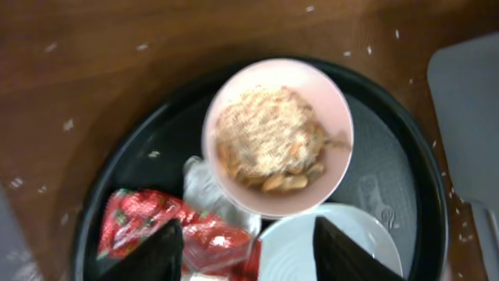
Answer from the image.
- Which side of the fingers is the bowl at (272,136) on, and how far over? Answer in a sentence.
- It's 1.9cm right.
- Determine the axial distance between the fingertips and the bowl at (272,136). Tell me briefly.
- 12.2cm in the pointing direction.
